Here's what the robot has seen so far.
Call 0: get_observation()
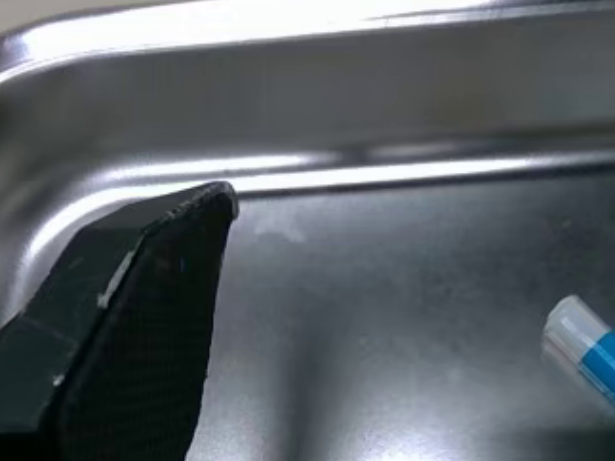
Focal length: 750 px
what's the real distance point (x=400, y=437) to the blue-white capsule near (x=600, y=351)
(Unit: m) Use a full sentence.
Point (x=400, y=437) and the blue-white capsule near (x=600, y=351) sit about 0.035 m from each other.

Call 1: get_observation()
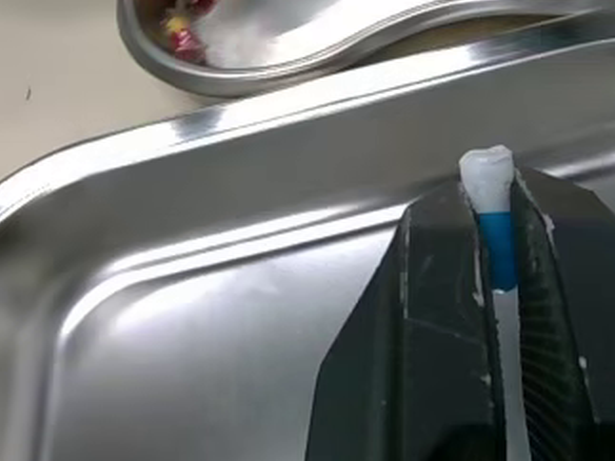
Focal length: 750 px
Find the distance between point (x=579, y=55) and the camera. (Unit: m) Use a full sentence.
From the lens, point (x=579, y=55) is about 0.164 m away.

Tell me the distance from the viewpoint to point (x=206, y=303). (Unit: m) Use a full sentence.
Point (x=206, y=303) lies at roughly 0.187 m from the camera.

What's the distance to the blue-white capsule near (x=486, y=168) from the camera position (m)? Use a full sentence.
The estimated depth of the blue-white capsule near (x=486, y=168) from the camera is 0.095 m.

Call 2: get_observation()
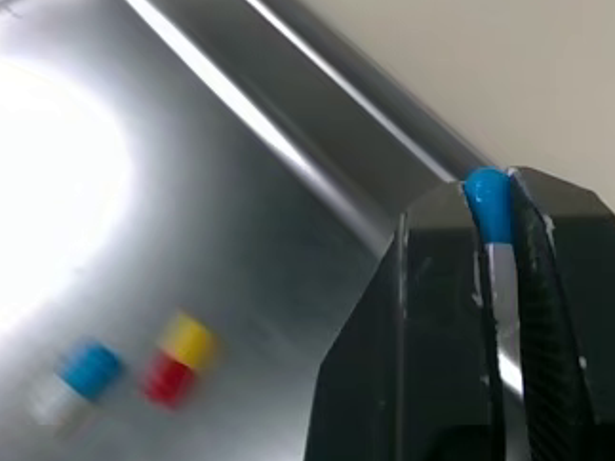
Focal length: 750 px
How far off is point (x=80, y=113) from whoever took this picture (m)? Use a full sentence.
From the lens, point (x=80, y=113) is about 0.225 m away.

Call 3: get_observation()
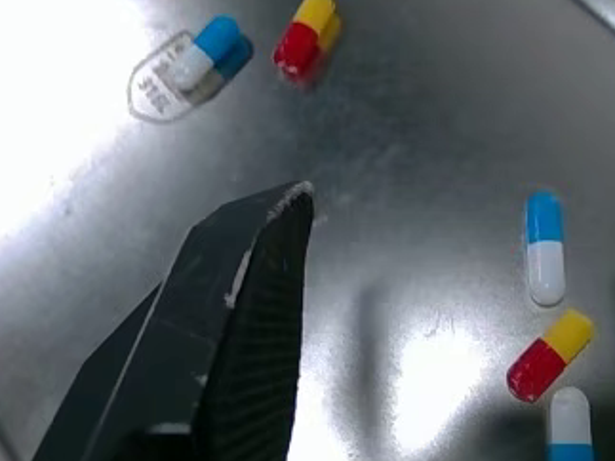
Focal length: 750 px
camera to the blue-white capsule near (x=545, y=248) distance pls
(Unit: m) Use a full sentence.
The distance from the camera to the blue-white capsule near (x=545, y=248) is 0.143 m.

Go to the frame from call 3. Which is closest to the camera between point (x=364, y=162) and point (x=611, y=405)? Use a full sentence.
In the comparison between point (x=364, y=162) and point (x=611, y=405), the closer to the camera is point (x=611, y=405).

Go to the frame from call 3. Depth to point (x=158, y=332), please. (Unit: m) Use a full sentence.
The image puts point (x=158, y=332) at a depth of 0.069 m.

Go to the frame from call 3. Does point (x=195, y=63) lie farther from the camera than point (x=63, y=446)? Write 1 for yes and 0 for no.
1

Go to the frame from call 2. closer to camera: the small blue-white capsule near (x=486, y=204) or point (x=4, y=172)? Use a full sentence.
Looking at the small blue-white capsule near (x=486, y=204) and point (x=4, y=172), what sits nearer the lens is the small blue-white capsule near (x=486, y=204).

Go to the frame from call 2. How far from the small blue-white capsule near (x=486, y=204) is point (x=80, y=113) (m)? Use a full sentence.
The Euclidean distance from point (x=80, y=113) to the small blue-white capsule near (x=486, y=204) measures 0.165 m.

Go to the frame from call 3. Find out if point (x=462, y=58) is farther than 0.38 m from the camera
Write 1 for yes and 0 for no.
0

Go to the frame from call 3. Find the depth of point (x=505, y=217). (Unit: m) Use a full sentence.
Point (x=505, y=217) lies at roughly 0.149 m from the camera.

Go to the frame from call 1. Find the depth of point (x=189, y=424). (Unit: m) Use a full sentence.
The distance from the camera to point (x=189, y=424) is 0.173 m.

